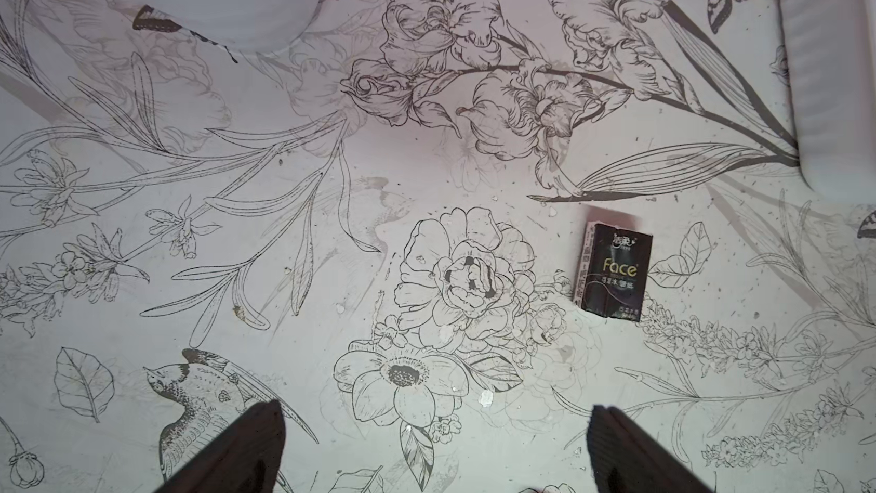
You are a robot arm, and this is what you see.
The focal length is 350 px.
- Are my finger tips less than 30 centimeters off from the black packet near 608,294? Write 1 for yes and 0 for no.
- 1
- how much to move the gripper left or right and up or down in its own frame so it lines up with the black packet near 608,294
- right 12.1 centimeters, down 6.7 centimeters
